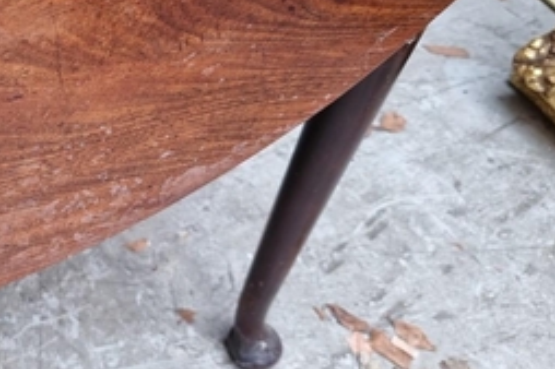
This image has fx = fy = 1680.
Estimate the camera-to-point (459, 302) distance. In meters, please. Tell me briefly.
The camera is 1.92 m from point (459, 302).
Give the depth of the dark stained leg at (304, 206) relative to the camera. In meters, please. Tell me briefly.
Its depth is about 1.66 m.
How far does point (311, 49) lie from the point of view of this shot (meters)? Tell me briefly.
Approximately 1.37 m.
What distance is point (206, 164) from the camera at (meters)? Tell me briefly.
It's 1.42 m away.
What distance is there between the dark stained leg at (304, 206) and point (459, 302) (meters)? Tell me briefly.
approx 0.37 m
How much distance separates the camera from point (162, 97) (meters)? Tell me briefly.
It's about 1.34 m away.
